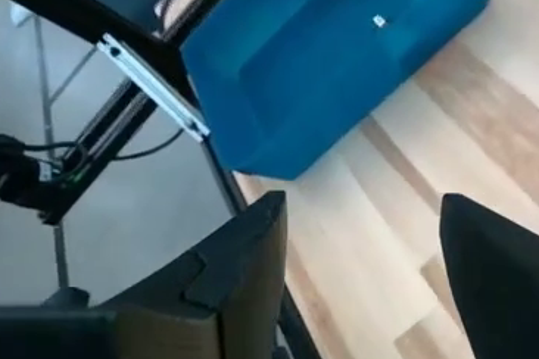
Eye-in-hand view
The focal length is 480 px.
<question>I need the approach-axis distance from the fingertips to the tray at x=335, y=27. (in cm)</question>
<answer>~38 centimetres.</answer>
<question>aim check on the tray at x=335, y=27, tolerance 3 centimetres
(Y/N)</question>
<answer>Y.</answer>
